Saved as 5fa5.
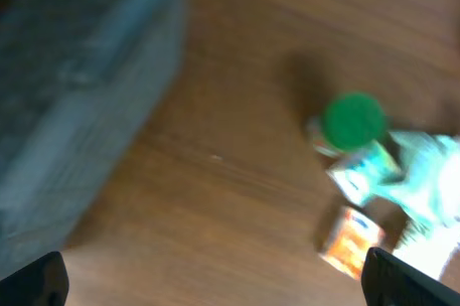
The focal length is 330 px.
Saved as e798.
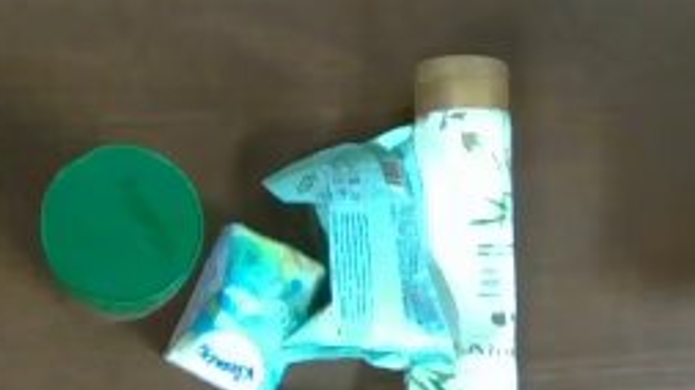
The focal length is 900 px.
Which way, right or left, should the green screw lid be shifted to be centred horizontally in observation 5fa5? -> left
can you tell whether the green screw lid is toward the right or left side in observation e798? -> left
